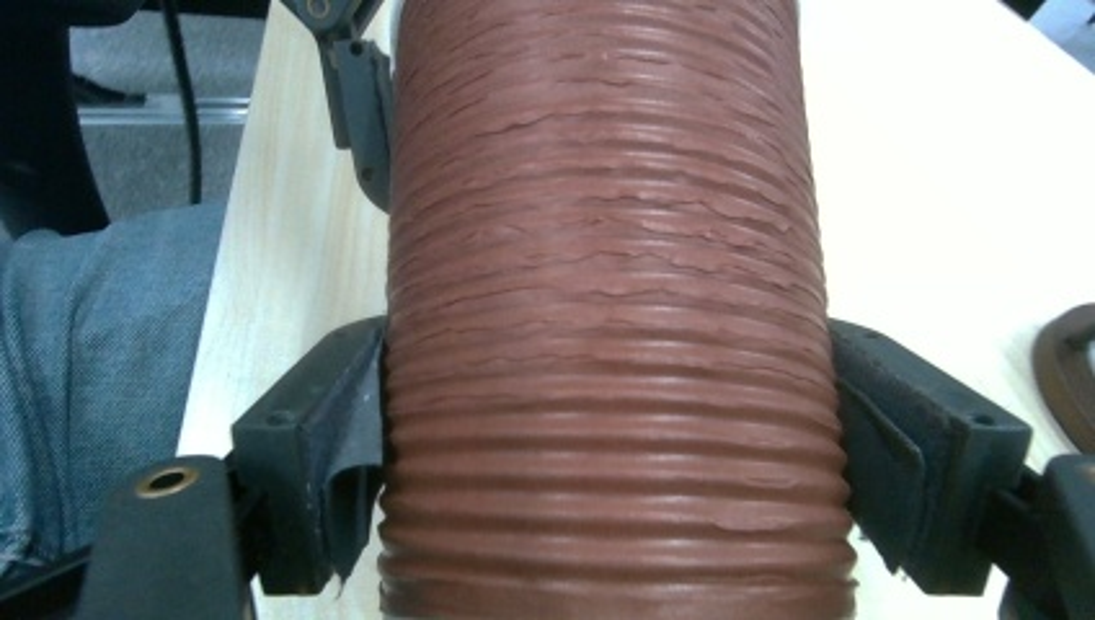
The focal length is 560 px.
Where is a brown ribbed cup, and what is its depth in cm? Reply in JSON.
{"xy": [618, 486], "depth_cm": 5.8}
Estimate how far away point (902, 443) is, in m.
0.07
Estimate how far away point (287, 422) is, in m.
0.06
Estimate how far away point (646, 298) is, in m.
0.06
